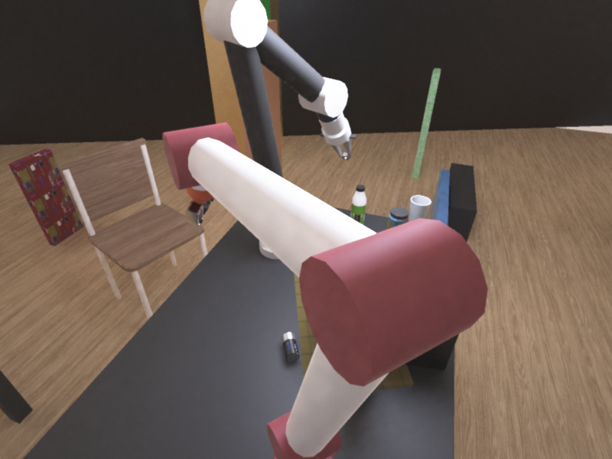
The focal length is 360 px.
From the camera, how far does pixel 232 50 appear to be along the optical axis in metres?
0.777

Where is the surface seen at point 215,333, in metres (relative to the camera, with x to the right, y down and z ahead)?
(-0.233, 0.266, 0.918)

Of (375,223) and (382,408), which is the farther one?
(375,223)

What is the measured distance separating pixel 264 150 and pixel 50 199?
214.4 centimetres

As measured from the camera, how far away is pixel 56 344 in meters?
1.825

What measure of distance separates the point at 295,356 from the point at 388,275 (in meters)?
0.693

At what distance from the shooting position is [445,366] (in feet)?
2.713

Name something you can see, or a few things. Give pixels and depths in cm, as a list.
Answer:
- bottle (359, 205): 124.7 cm
- cup (418, 209): 124.2 cm
- battery (290, 346): 84.7 cm

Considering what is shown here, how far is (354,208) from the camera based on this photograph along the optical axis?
1262 millimetres

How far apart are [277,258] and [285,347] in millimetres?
356

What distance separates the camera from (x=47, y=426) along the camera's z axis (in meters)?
1.495

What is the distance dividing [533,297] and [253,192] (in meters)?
2.295

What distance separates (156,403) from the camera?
2.514 ft

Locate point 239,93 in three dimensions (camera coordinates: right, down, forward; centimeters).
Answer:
(-15.9, -32.2, 84.8)

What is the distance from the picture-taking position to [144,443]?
0.701 metres

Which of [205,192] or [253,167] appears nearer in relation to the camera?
[253,167]

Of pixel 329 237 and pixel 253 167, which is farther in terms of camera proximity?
pixel 253 167

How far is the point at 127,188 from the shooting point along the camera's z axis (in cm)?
188.2
